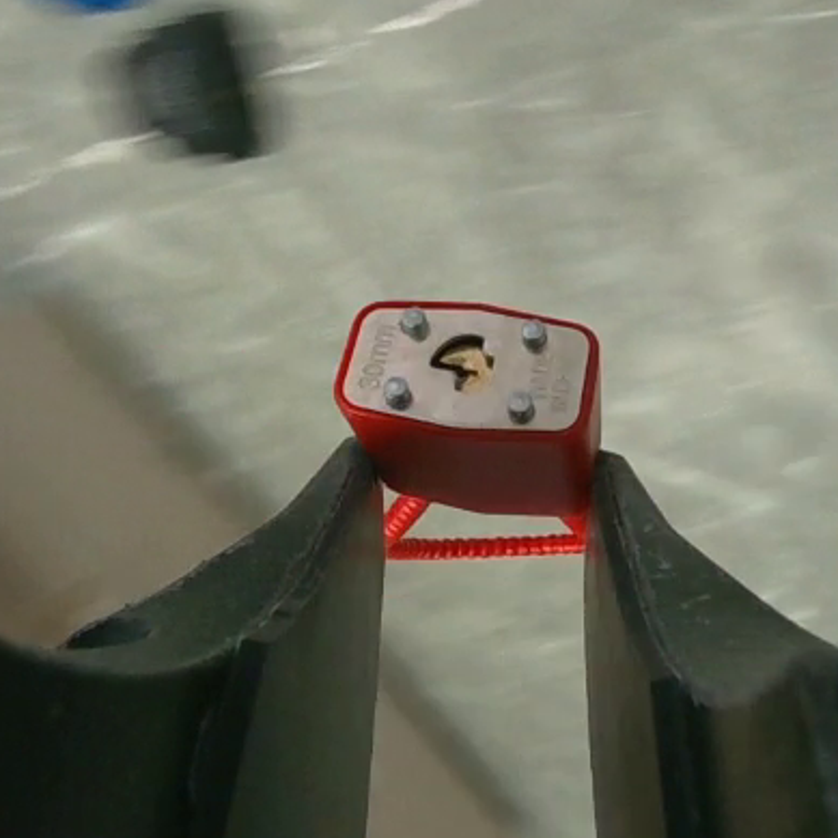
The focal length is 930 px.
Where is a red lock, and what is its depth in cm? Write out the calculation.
Position in the image: (466, 380)
Edges: (338, 403), (596, 413)
Size in pixels = √((596 − 338)² + (413 − 403)²) = 258 px
Actual size ≈ 3.4 cm
Distance = focal length × actual size ÷ size in pixels = 930 × 3.4 ÷ 258 = 12.3 cm
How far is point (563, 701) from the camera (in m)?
0.439
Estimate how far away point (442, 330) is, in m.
0.127
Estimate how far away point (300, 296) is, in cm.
41.7
